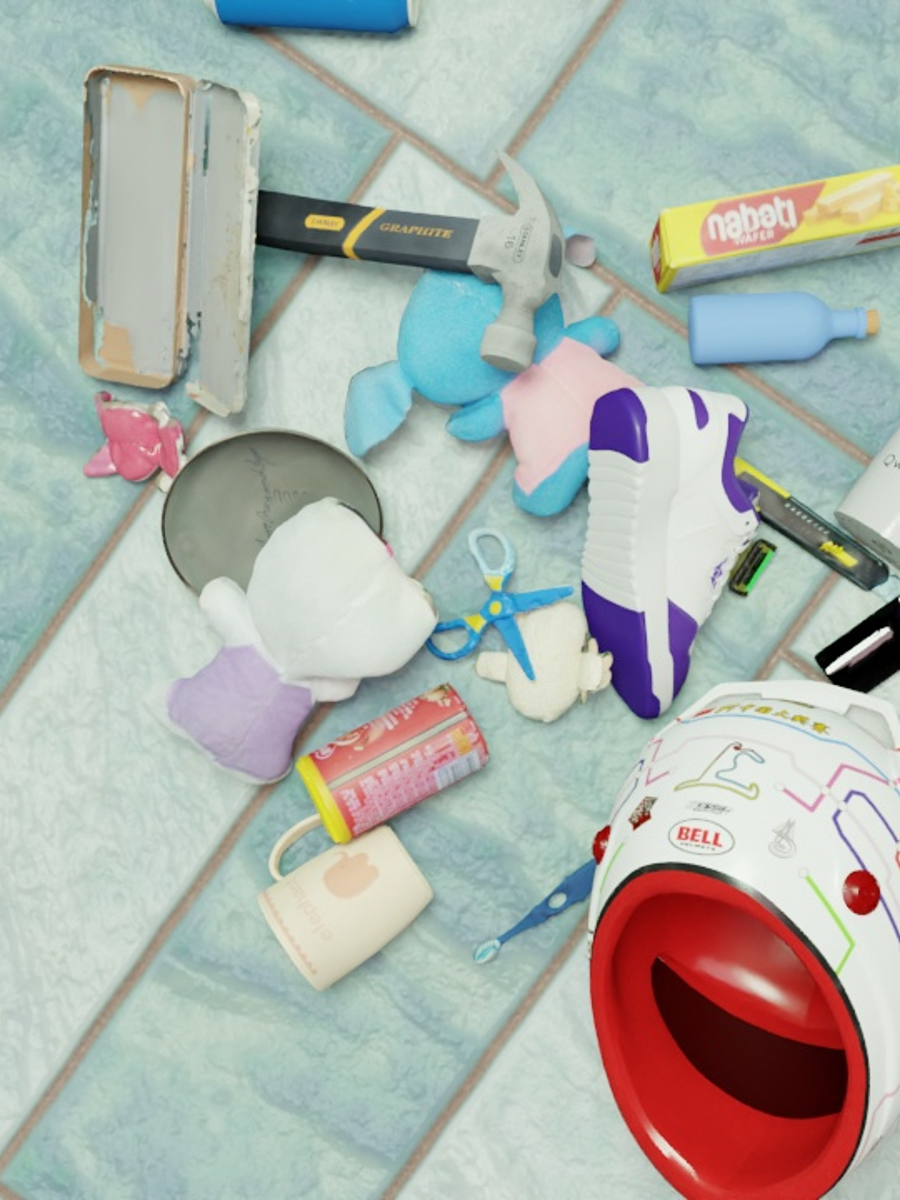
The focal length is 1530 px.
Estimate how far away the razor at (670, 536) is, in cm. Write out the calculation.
Opposite edges: (586, 536), (754, 536)
Physical size across the view ≈ 12.1 cm
Apparent size = 754 - 586 = 168 px
Depth = focal length * physical size / apparent size = 1530 * 12.1 / 168 = 110.2 cm
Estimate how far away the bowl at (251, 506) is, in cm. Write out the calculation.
Opposite edges: (162, 543), (367, 474)
Physical size across the view ≈ 15.2 cm
Apparent size = sqrt((367 - 162)^2 + (543 - 474)^2) = 216 px
Depth = focal length * physical size / apparent size = 1530 * 15.2 / 216 = 107.7 cm
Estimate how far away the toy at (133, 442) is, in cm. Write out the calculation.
Opposite edges: (100, 426), (185, 442)
Physical size across the view ≈ 6.1 cm
Apparent size = sqrt((185 - 100)^2 + (442 - 426)^2) = 86 px
Depth = focal length * physical size / apparent size = 1530 * 6.1 / 86 = 108.5 cm
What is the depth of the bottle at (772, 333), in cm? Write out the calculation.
Opposite edges: (688, 331), (879, 322)
Physical size across the view ≈ 13.5 cm
Apparent size = sqrt((879 - 688)^2 + (331 - 322)^2) = 191 px
Depth = focal length * physical size / apparent size = 1530 * 13.5 / 191 = 108.1 cm
